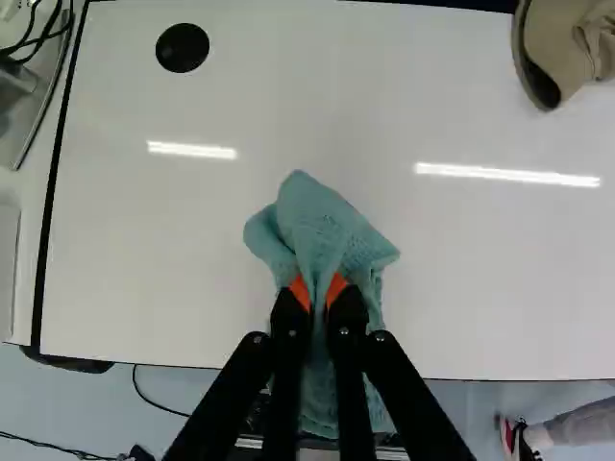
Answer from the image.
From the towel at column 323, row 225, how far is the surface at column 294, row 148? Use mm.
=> 212
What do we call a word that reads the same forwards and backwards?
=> A palindrome
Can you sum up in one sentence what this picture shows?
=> A black gripper with orange tips is gripping a teal cloth at the edge of a white table, with a beige item in the top right corner and a person's foot at the lower right.
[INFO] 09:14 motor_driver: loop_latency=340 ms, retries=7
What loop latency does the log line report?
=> 340 ms
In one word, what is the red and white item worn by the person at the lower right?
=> Shoe
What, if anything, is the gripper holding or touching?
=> A teal cloth
